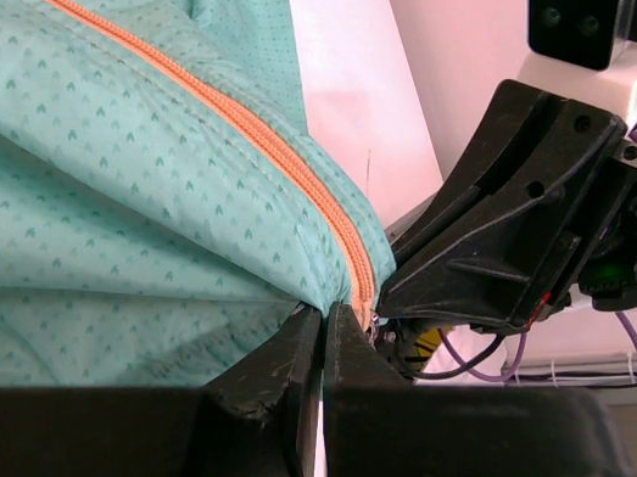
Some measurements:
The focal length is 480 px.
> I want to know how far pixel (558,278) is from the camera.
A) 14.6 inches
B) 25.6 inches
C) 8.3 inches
C
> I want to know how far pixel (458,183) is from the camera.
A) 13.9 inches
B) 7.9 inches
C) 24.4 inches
B
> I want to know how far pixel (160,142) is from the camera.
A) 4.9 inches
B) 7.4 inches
A
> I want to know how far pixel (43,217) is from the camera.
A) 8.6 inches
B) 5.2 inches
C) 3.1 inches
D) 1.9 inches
B
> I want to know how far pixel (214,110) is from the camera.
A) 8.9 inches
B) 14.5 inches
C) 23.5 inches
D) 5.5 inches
D
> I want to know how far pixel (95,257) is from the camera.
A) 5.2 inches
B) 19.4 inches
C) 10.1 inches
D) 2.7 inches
A
